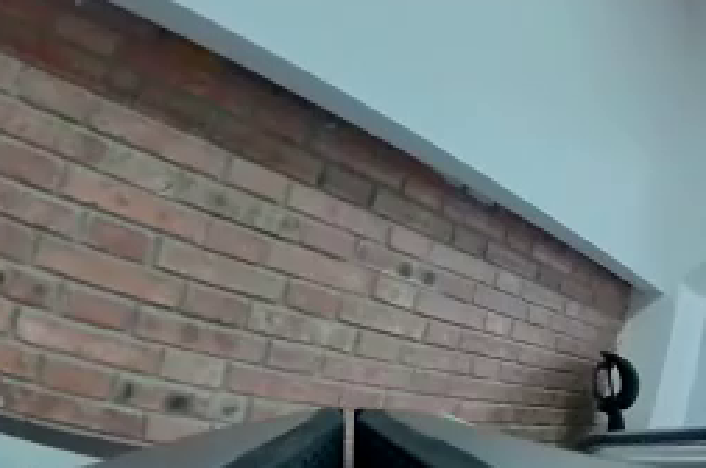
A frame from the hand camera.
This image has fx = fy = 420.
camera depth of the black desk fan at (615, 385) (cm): 111.4
